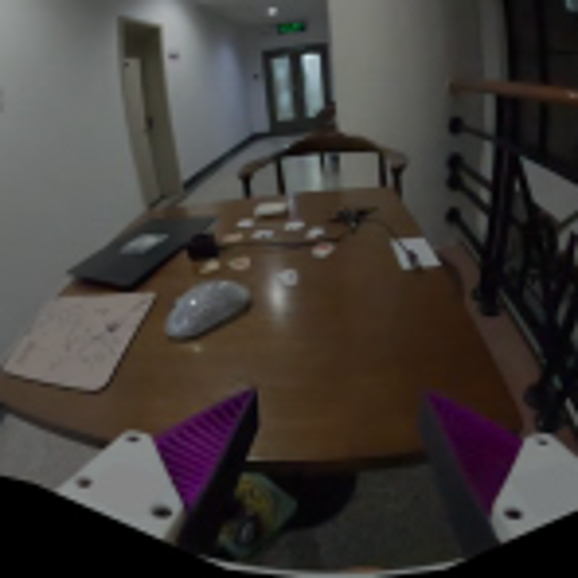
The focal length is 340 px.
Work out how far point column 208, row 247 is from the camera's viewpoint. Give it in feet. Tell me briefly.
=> Around 2.0 ft.
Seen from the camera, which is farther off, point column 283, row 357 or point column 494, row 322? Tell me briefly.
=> It's point column 494, row 322.
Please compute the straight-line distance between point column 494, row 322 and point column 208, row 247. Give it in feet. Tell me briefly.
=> Just about 4.3 ft.
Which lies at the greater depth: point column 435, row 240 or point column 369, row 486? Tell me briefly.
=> That would be point column 435, row 240.
